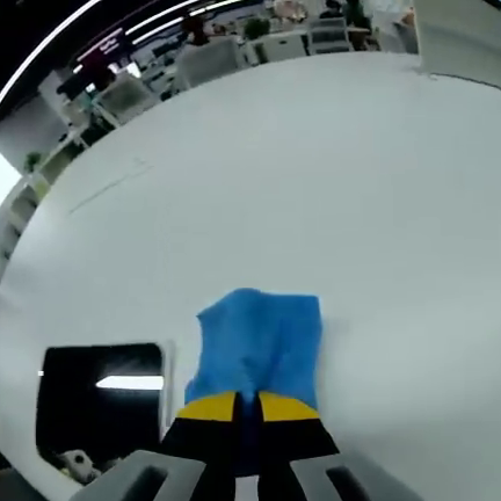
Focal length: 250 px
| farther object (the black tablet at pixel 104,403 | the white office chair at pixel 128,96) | white office chair |
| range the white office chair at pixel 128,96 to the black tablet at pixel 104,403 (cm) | 215.8 |
